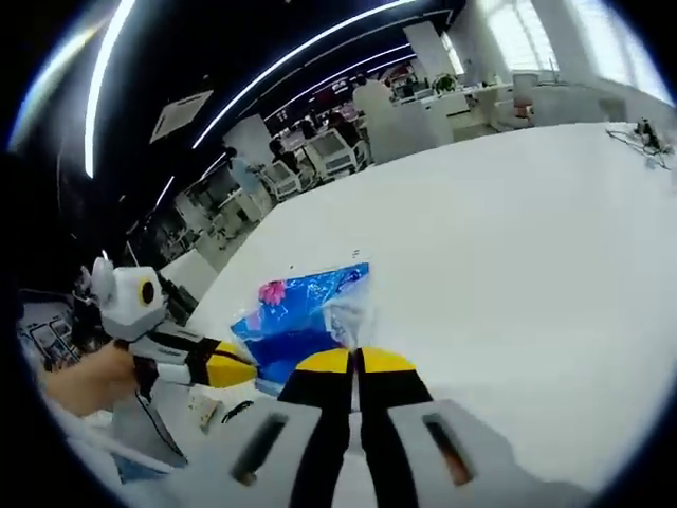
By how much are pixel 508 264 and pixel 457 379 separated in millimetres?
194

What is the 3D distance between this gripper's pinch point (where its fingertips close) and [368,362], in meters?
0.03

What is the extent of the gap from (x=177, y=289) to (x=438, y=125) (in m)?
3.30

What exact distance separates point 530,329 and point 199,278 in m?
2.40

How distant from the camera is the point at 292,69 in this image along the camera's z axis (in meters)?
3.64

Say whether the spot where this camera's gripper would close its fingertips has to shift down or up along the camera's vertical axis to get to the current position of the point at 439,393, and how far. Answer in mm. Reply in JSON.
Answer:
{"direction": "down", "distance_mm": 116}

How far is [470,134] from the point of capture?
114.73 inches

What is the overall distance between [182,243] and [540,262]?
6182 mm

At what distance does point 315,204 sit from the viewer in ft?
3.00

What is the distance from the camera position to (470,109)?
12.624 ft

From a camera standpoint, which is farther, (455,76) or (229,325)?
(455,76)

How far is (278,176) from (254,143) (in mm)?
2710

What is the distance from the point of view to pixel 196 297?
1755 mm

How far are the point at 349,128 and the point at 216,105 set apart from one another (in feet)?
9.69

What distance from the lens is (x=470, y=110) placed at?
12.642ft

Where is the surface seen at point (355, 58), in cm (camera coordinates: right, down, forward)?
(12.9, -447.1, 388.7)

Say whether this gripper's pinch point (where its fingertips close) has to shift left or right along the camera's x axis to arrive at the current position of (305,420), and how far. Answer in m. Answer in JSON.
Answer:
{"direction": "left", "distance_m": 0.024}

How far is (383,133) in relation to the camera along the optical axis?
4.545 ft

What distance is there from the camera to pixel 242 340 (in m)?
0.17

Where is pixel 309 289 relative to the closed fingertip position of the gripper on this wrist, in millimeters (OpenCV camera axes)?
(-44, -21, 48)

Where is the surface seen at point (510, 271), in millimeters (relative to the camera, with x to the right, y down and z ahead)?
(243, 37, 274)

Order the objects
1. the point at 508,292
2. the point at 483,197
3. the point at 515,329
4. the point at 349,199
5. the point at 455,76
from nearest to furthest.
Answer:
the point at 515,329 < the point at 508,292 < the point at 483,197 < the point at 349,199 < the point at 455,76

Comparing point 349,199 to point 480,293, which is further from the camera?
point 349,199

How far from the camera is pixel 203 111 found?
298.8 cm

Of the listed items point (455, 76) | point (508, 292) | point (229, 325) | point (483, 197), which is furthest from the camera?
point (455, 76)

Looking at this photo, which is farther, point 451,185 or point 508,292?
point 451,185

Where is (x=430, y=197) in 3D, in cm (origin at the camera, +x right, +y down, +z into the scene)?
(20.5, -12.8, 53.9)
